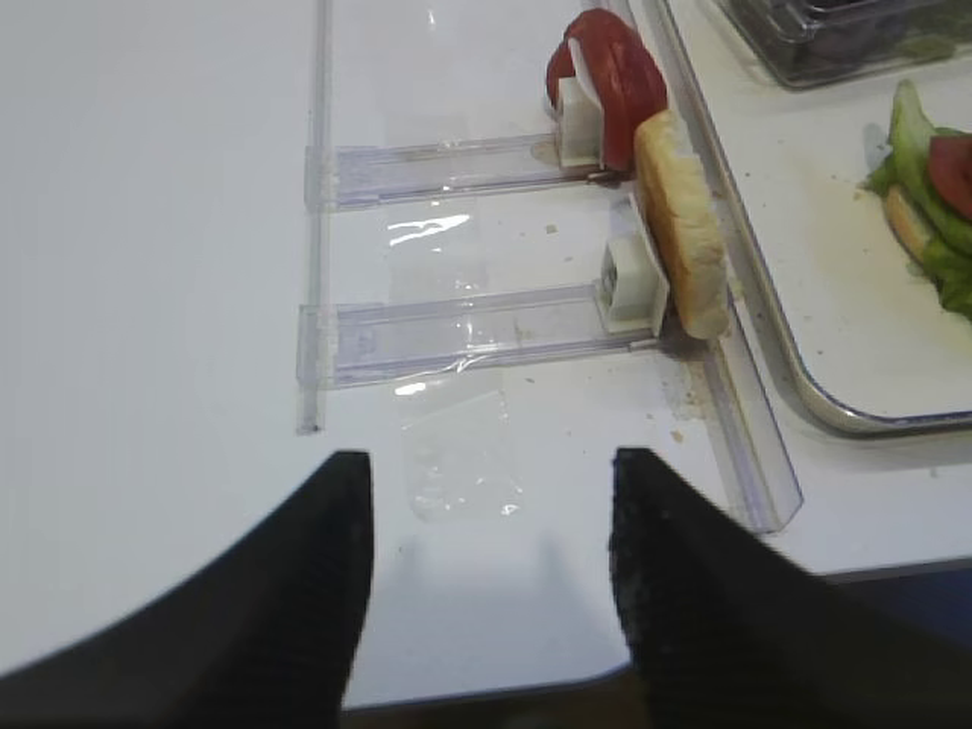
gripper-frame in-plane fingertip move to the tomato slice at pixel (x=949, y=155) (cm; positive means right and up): 20, 2
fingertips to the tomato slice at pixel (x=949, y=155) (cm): 30
